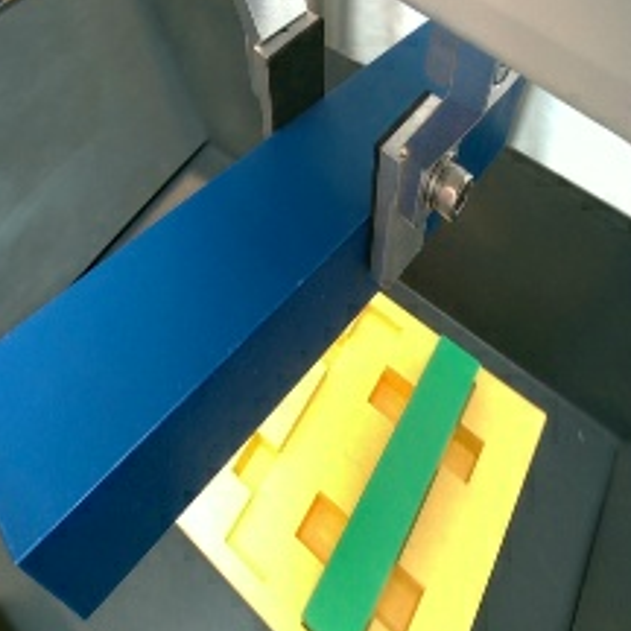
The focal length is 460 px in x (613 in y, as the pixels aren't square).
green bar in view:
YES
line length point (246, 565) to the board at (521, 457):
0.226 meters
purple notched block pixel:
not found
